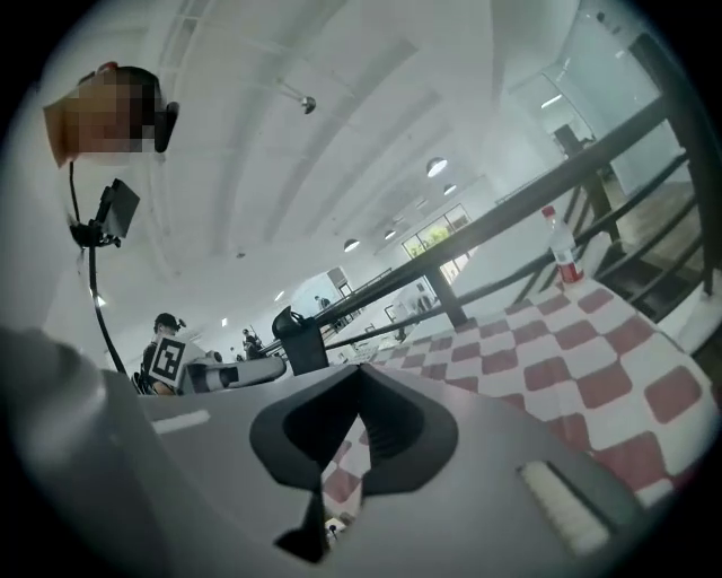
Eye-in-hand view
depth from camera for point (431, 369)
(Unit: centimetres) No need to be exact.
about 46 centimetres

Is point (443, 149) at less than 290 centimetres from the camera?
no

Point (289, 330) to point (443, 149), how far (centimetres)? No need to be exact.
about 578 centimetres

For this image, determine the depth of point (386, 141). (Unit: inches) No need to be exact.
about 130 inches

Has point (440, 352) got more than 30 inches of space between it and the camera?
no

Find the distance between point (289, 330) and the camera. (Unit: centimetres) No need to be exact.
about 105 centimetres

